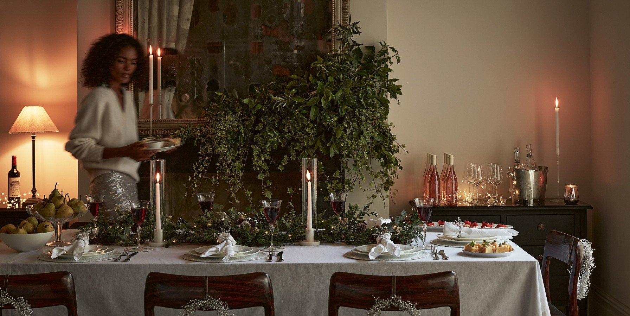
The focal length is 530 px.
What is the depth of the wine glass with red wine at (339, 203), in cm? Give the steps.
Endpoints: (338, 193), (338, 215)
Physical size ≈ 8.4 cm
Size in the image = 215 - 193 = 22 px
Distance from the camera = focal length * physical size / size in the image = 530 * 8.4 / 22 = 202.4 cm
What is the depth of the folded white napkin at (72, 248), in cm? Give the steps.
Endpoints: (50, 257), (89, 235)
Physical size ≈ 15.0 cm
Size in the image = sqrt((89 - 50)^2 + (257 - 235)^2) = 45 px
Distance from the camera = focal length * physical size / size in the image = 530 * 15.0 / 45 = 176.7 cm
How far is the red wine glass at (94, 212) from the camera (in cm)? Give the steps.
Endpoints: (89, 194), (97, 237)
Physical size ≈ 16.9 cm
Size in the image = sqrt((97 - 89)^2 + (237 - 194)^2) = 44 px
Distance from the camera = focal length * physical size / size in the image = 530 * 16.9 / 44 = 203.6 cm
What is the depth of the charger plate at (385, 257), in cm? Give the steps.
Endpoints: (343, 256), (427, 256)
Physical size ≈ 27.9 cm
Size in the image = 427 - 343 = 84 px
Distance from the camera = focal length * physical size / size in the image = 530 * 27.9 / 84 = 176.0 cm
